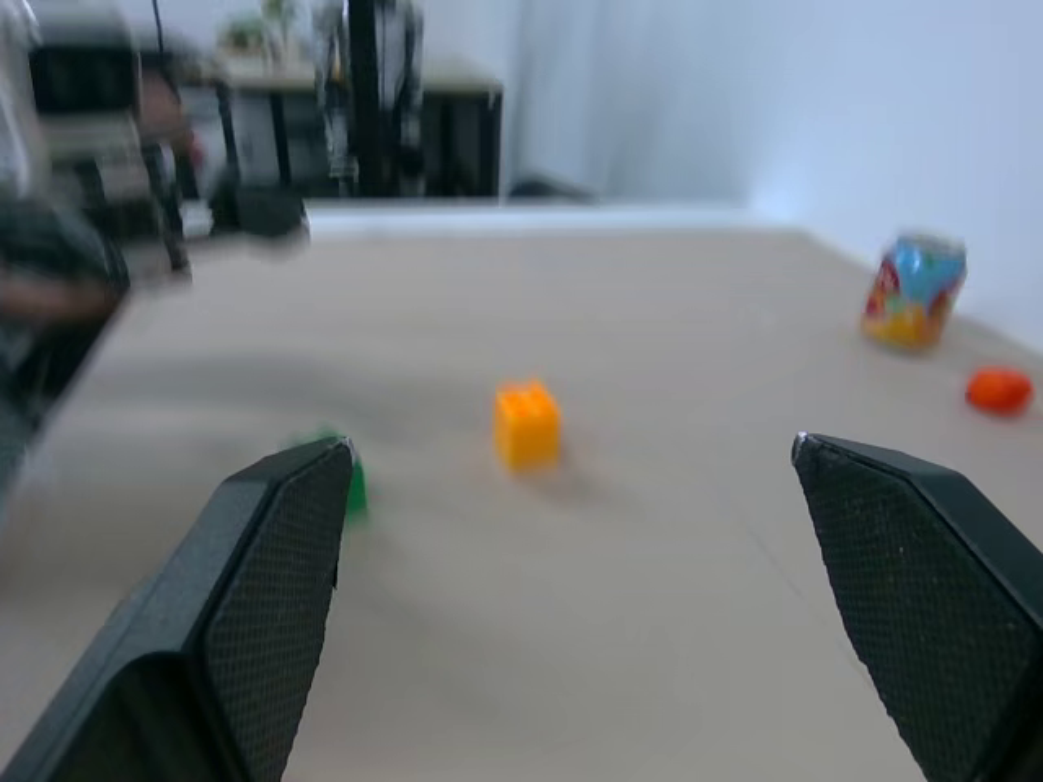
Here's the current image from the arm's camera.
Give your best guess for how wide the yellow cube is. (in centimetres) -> roughly 3.8 cm
